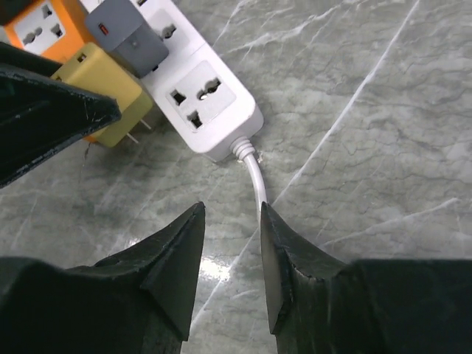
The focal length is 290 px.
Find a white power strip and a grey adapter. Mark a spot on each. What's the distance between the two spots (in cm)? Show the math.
White power strip: at (210, 108), depth ≈ 17.4 cm
Grey adapter: at (116, 25), depth ≈ 15.4 cm
Gap across the image ≈ 6.3 cm
Depth gap = 17.4 - 15.4 = 2.0 cm
Distance = √(gap across the image² + depth gap²) = √(6.3² + 2.0²) = 6.6 cm
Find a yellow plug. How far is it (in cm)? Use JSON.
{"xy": [91, 70], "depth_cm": 15.2}
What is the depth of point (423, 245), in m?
0.172
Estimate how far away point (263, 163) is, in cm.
19.6
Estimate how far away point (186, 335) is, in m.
0.112
